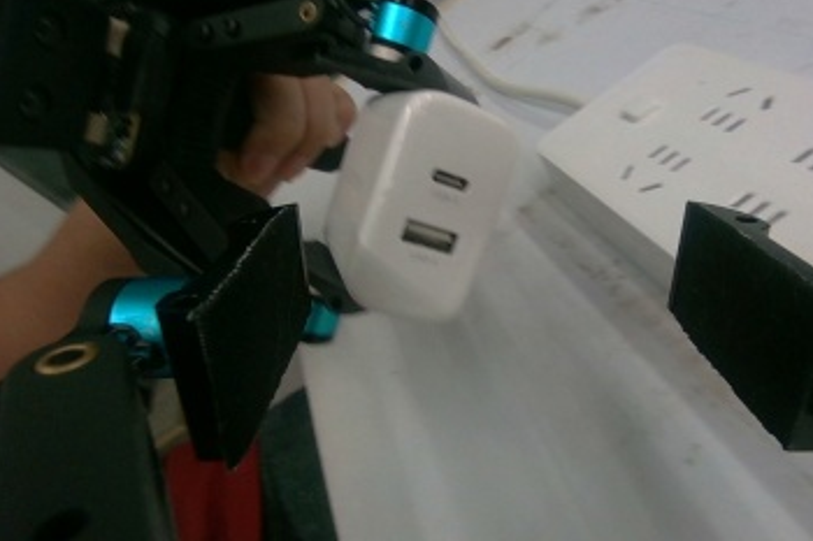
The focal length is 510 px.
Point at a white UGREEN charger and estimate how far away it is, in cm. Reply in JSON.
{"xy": [430, 156], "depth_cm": 12.6}
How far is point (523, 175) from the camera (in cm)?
27.9
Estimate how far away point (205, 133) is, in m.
0.17
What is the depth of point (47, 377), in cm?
6.3
